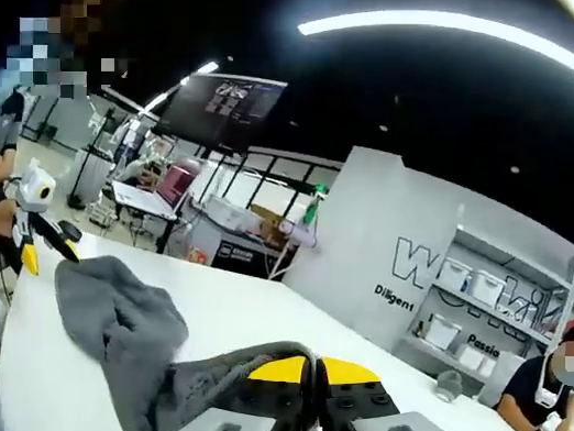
depth of the spot at <410, 276>: 228 centimetres
proximity winner the spot at <501, 251> vs the spot at <376, 207>: The spot at <501, 251>
the spot at <405, 58> depth from viewpoint: 160 centimetres
3D distance between the spot at <405, 58> and the spot at <410, 276>: 233 centimetres
Euclidean distance the spot at <376, 207> to the spot at <321, 208>: 75 centimetres
depth at the spot at <321, 208>: 313 centimetres
the spot at <141, 219> to the spot at <231, 244> straight line: 117 centimetres
